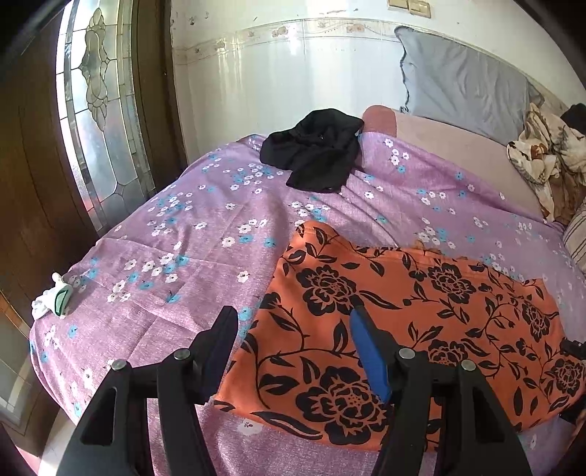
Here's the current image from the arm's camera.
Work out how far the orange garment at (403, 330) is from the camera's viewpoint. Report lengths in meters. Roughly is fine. ~0.20 meters
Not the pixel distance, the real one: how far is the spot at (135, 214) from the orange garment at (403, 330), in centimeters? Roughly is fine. ~58 centimeters
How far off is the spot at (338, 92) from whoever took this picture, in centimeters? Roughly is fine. ~69 centimeters
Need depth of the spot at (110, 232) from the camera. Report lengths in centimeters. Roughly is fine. ~40 centimeters
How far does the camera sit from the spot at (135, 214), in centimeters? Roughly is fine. ~45 centimeters
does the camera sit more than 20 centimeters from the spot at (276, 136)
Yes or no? Yes
